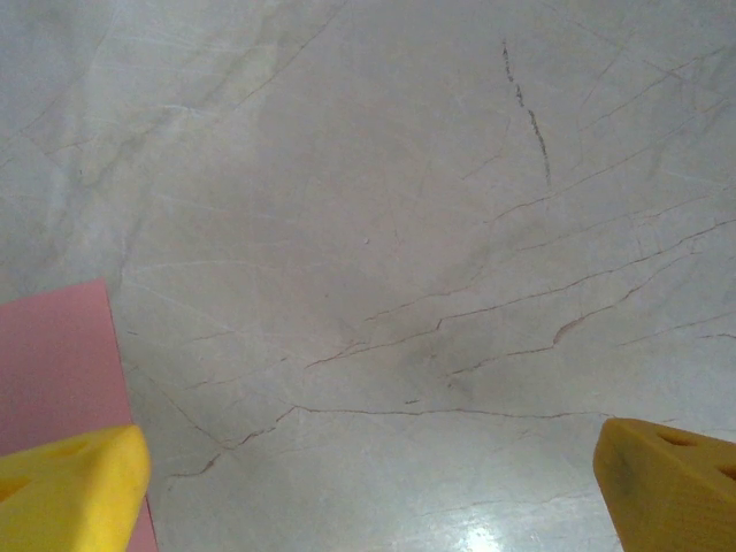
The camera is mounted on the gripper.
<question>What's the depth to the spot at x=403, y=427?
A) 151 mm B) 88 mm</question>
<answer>A</answer>
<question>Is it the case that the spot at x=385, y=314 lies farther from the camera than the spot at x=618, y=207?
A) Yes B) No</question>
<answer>A</answer>
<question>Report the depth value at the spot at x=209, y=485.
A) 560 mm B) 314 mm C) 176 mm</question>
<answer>C</answer>
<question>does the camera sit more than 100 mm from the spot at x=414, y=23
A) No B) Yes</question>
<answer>B</answer>
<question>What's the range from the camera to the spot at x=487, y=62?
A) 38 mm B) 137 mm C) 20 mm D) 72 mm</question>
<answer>B</answer>
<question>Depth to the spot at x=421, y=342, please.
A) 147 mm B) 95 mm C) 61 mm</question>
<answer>A</answer>
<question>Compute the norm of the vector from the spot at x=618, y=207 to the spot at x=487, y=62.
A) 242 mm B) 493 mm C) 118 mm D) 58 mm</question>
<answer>D</answer>
